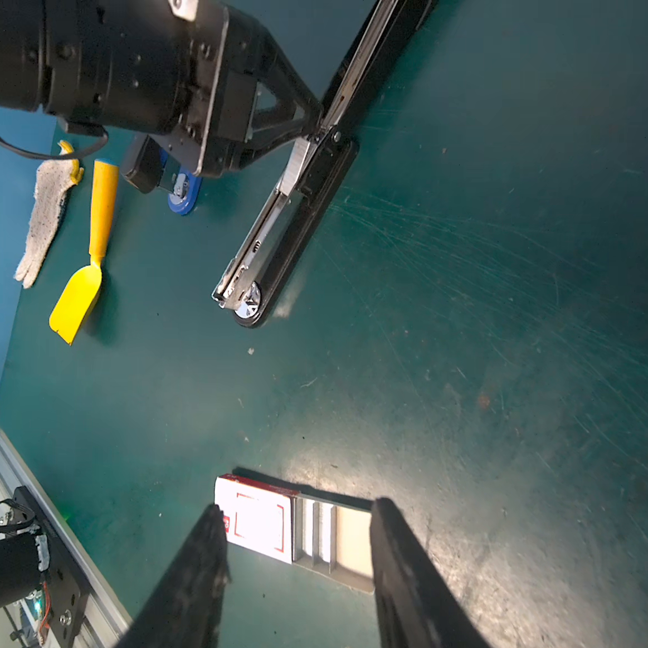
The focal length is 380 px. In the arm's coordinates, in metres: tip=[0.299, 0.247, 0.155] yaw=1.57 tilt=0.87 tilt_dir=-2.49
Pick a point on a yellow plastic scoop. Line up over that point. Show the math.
Yellow plastic scoop: at (78, 299)
Spot straight below the gripper: (437, 445)
Offset right in the picture ≈ -0.391 m
Offset up in the picture ≈ 0.123 m
Picture right, in the arm's axes = (cos(yaw), sin(yaw)) = (cos(1.57), sin(1.57)) = (0.001, 1.000)
Picture up, in the arm's axes = (-sin(yaw), cos(yaw)) = (-1.000, 0.001)
Move = offset right × picture right + offset up × picture up = -0.391 × (0.001, 1.000) + 0.123 × (-1.000, 0.001) = (-0.123, -0.391) m
Goal = tip + move = (0.299, 0.247) + (-0.123, -0.391) = (0.176, -0.144) m
Distance to move = √((-0.123)² + (-0.391)²) = 0.410 m
Lined up before the move (within 0.02 m)? 0.410 ≥ 0.02, so no
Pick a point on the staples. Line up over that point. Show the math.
Staples: at (317, 532)
Spot straight below the gripper: (437, 445)
Offset right in the picture ≈ -0.078 m
Offset up in the picture ≈ -0.056 m
Picture right, in the arm's axes = (cos(yaw), sin(yaw)) = (cos(1.57), sin(1.57)) = (0.001, 1.000)
Picture up, in the arm's axes = (-sin(yaw), cos(yaw)) = (-1.000, 0.001)
Move = offset right × picture right + offset up × picture up = -0.078 × (0.001, 1.000) + (-0.056) × (-1.000, 0.001) = (0.056, -0.078) m
Goal = tip + move = (0.299, 0.247) + (0.056, -0.078) = (0.355, 0.169) m
Distance to move = √(0.056² + (-0.078)²) = 0.096 m
Lined up before the move (within 0.02 m)? 0.096 ≥ 0.02, so no
